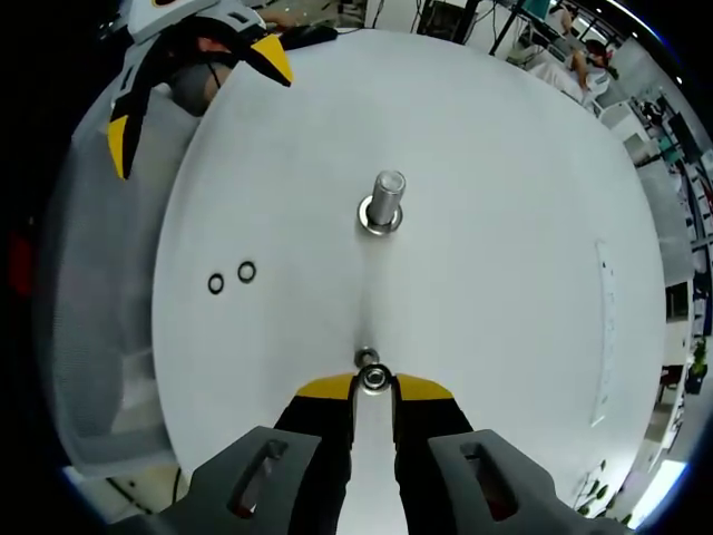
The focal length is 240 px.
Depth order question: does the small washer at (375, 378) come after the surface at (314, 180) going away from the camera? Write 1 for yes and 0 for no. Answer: 0
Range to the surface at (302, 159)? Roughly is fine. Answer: 21 cm.
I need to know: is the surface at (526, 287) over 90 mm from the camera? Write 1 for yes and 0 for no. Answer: 1
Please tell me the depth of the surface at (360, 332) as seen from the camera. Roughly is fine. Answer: 18 cm.
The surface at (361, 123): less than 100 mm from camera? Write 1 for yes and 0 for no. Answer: 0
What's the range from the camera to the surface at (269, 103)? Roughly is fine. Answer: 22 cm.
